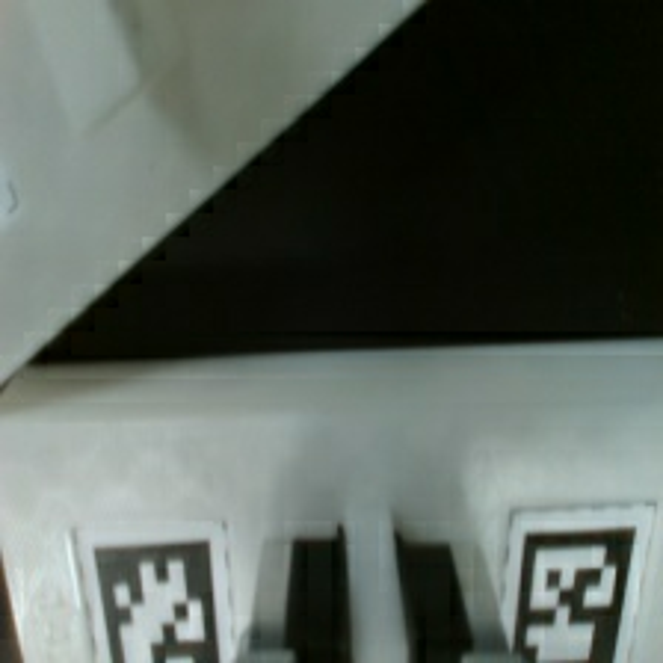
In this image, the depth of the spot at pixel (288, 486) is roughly 7.0 centimeters.
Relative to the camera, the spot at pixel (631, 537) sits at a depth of 7.3 centimeters.
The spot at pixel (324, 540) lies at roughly 7.2 centimeters from the camera.
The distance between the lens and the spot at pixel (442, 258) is 8.3 centimeters.
